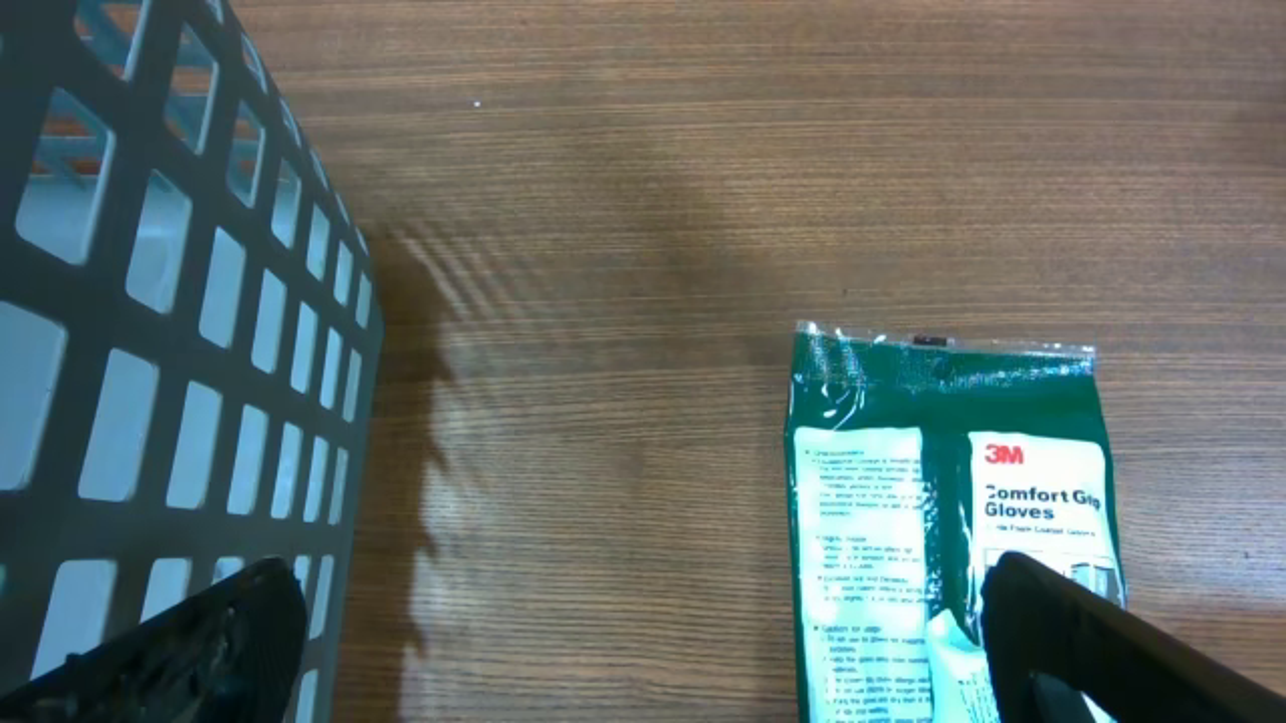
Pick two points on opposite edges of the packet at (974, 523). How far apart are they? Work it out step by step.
Physical size ≈ 13.1 cm
Edge pixels: (790, 523), (1114, 523)
Apparent size = 1114 - 790 = 324 px
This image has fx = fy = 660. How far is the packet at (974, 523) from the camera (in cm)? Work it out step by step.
Depth = focal length × physical size / apparent size = 660 × 13.1 / 324 = 26.7 cm
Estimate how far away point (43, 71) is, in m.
0.10
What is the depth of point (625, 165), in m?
0.32
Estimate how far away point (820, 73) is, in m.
0.34
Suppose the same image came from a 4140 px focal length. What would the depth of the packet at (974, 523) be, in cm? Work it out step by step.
Depth = focal length × physical size / apparent size = 4140 × 13.1 / 324 = 167.4 cm
